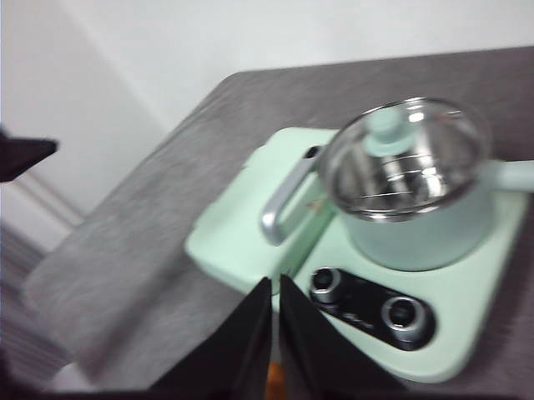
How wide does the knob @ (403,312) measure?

In reality, the knob @ (403,312) is 1.4 inches wide.

